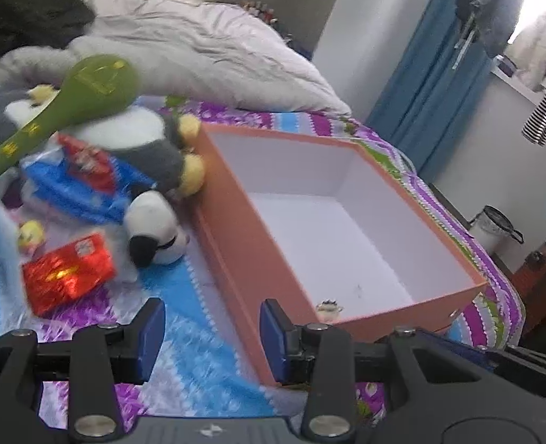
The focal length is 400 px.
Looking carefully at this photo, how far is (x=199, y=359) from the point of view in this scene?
1.185ft

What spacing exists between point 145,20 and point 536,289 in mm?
1823

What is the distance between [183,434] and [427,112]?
2512mm

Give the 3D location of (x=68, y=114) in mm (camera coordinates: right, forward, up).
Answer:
(-244, 421, 132)

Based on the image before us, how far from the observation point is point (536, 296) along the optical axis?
1460mm

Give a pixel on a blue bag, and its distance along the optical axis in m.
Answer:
(87, 195), 0.406 m

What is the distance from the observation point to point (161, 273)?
442mm

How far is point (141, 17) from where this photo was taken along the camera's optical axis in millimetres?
1000

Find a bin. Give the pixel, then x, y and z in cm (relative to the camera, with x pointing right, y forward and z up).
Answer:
[495,227], at (124.6, 195.8, -3.2)

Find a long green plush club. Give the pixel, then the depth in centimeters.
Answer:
(87, 94), 43.5 centimeters

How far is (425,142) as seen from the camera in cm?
233.6

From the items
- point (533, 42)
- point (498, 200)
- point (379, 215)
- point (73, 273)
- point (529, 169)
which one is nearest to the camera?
point (73, 273)

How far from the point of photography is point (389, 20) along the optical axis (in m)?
2.09

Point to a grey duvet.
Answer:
(204,46)

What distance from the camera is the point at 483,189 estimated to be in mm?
2207

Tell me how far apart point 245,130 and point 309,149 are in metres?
0.13

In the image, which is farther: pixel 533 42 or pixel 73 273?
pixel 533 42

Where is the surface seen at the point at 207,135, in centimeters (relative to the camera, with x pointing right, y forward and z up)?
(-8.3, 50.1, 11.2)

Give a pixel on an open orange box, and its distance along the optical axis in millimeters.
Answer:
(230, 221), 441 millimeters

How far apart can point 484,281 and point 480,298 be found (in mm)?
247

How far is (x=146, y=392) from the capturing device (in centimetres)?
31.9

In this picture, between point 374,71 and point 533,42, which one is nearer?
point 533,42

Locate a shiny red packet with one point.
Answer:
(69, 272)
